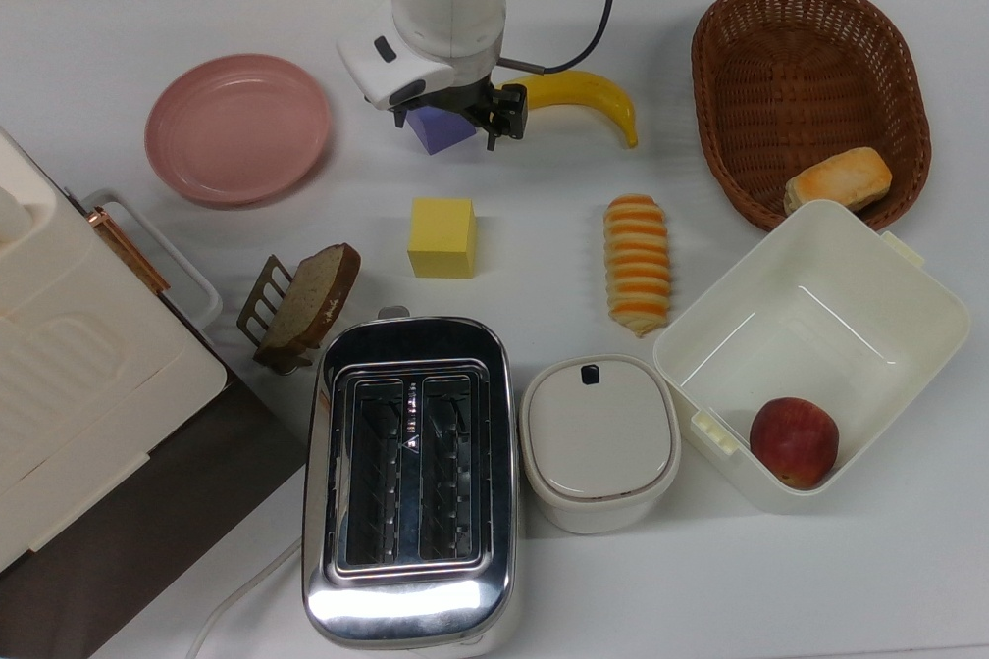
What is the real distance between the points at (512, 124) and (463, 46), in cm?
16.5
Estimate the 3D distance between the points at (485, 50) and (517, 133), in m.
0.163
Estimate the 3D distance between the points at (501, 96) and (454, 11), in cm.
18.4
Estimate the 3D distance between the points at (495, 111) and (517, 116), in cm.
4.8
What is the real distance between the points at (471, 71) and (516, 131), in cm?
13.9
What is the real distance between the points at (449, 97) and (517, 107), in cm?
7.3
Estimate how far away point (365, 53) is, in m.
0.675
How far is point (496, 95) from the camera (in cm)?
79.3
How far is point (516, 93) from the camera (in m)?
0.795
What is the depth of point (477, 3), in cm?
60.9
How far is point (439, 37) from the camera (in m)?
0.649
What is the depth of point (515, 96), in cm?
79.4
